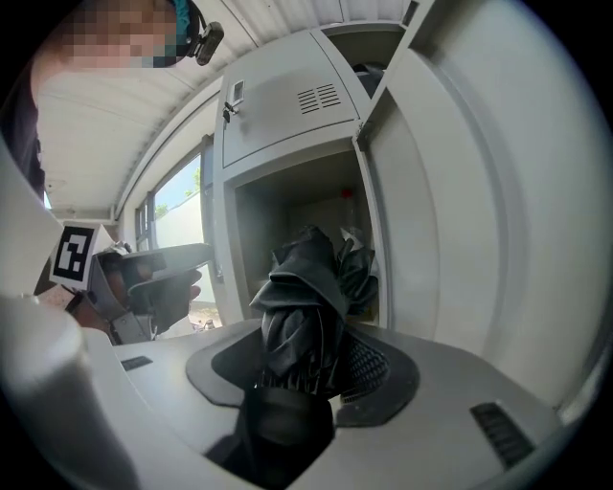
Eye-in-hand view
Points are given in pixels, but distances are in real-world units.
Give an estimate of the distance between pixel x=379, y=151 and pixel x=209, y=197.
Somewhere around 1.475 meters.
Give me the range from the camera to pixel x=178, y=171.
I'd say 1.416 meters.
What's the depth to pixel x=209, y=197?
Somewhere near 1.179 meters.
